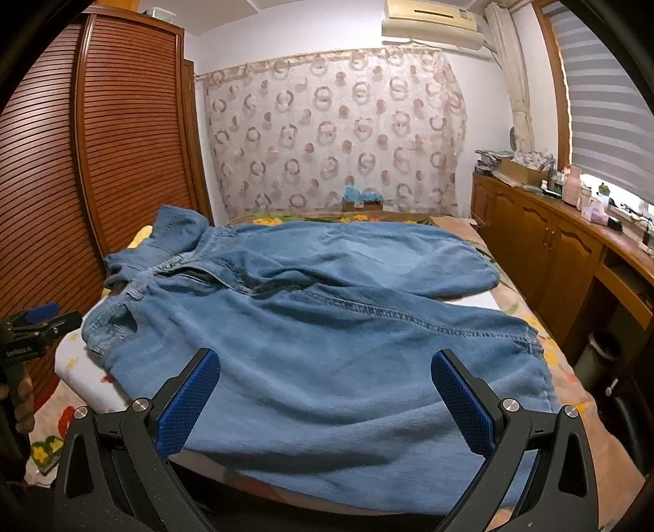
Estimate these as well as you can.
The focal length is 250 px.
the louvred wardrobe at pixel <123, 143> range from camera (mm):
743
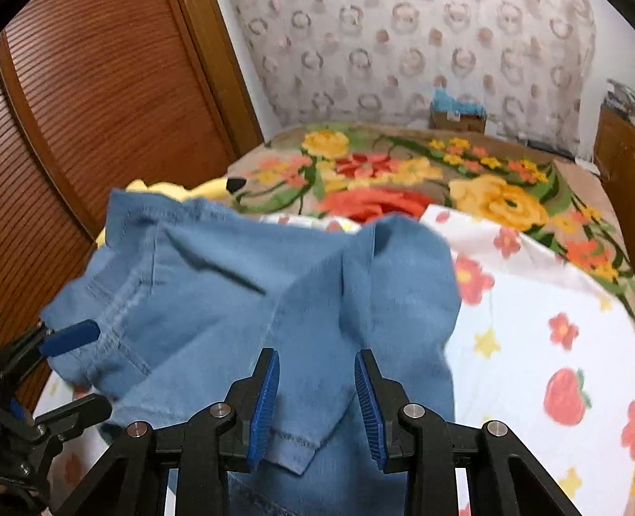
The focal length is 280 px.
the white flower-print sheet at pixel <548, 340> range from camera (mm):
198
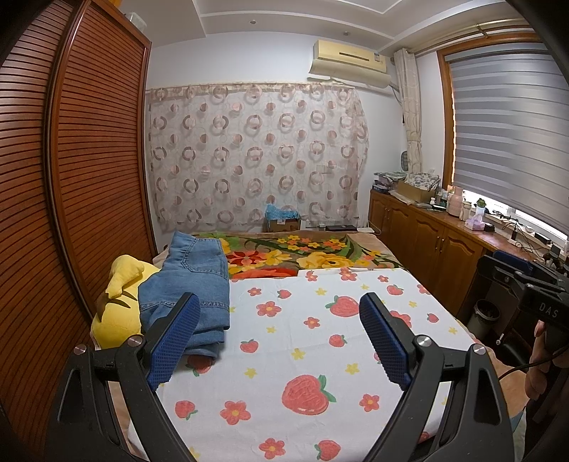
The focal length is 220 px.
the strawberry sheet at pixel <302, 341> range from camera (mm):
373
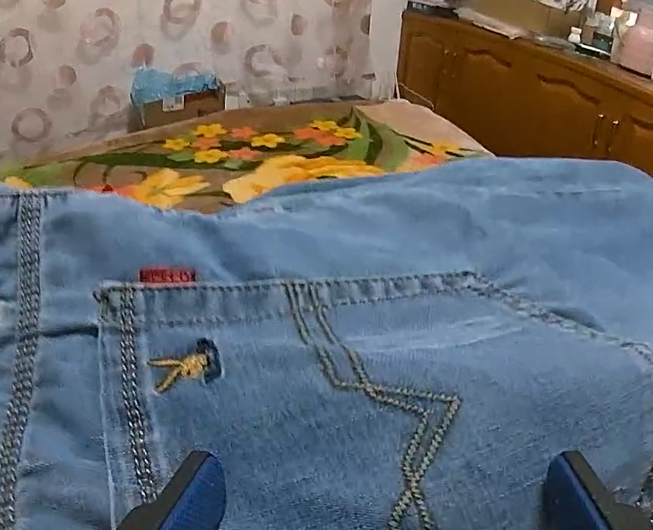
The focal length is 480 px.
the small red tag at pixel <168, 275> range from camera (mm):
163
